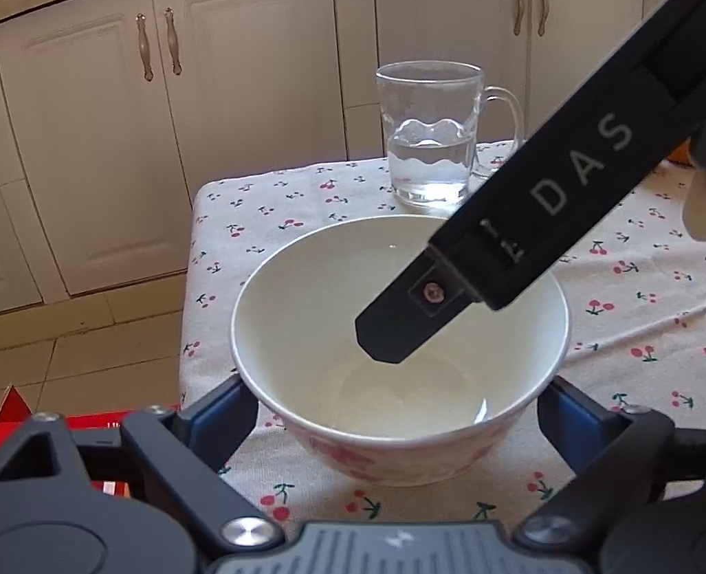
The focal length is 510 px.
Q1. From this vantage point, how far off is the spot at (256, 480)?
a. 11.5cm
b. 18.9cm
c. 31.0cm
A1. b

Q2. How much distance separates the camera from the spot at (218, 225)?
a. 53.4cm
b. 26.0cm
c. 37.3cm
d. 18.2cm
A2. c

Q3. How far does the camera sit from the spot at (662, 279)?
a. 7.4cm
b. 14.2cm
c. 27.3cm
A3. c

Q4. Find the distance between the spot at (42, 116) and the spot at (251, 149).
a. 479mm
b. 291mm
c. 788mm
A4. a

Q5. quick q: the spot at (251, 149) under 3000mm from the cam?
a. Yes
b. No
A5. a

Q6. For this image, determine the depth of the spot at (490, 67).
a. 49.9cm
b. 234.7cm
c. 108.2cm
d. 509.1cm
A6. c

